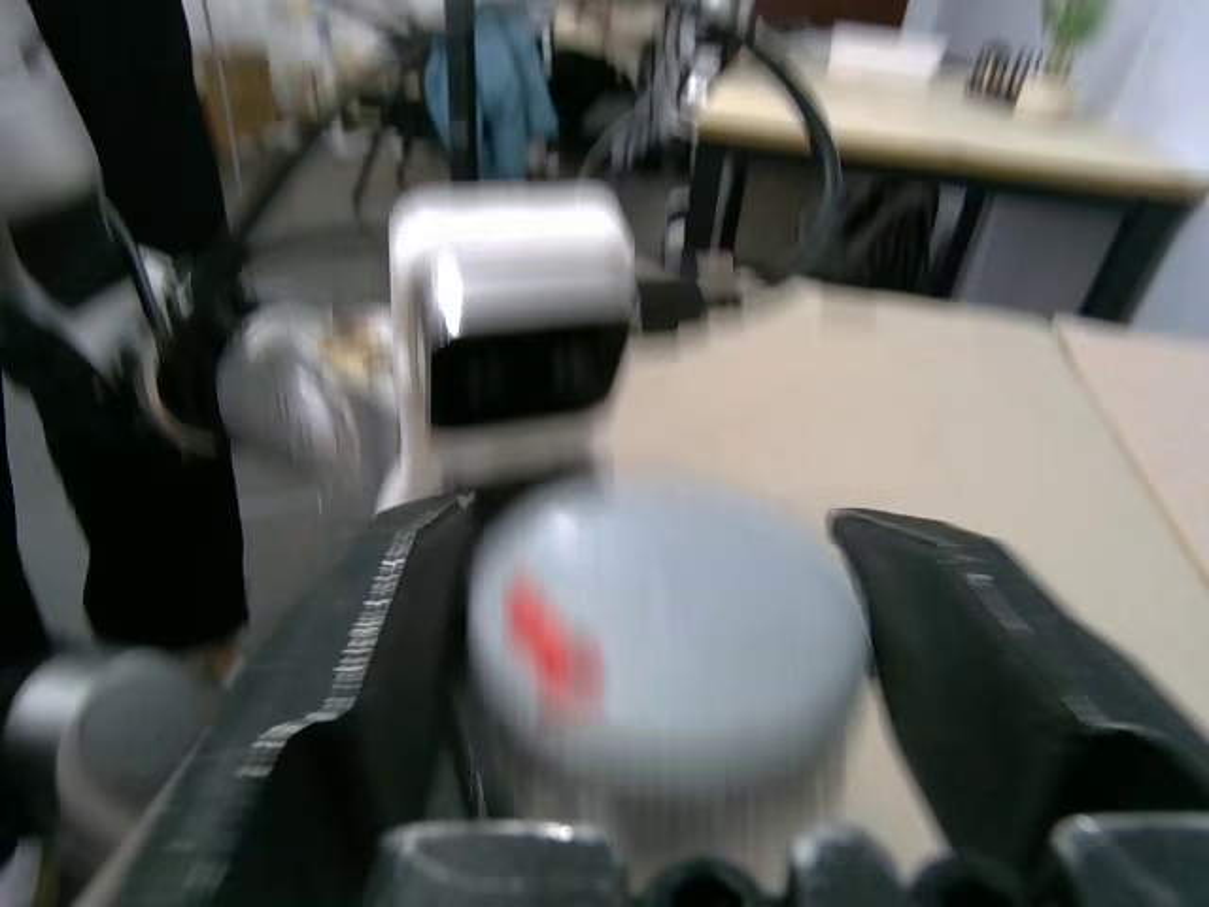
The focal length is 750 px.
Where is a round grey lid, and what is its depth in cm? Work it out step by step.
Location: (669, 632)
Opposite edges: (469, 623), (865, 649)
Apparent span = √((865 − 469)² + (649 − 623)²) = 397 px
Actual span ≈ 4.5 cm
Depth = focal length × actual span ÷ apparent span = 750 × 4.5 ÷ 397 = 8.5 cm
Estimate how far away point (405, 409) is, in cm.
15.3
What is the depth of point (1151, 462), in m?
0.438
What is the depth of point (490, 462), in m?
0.160
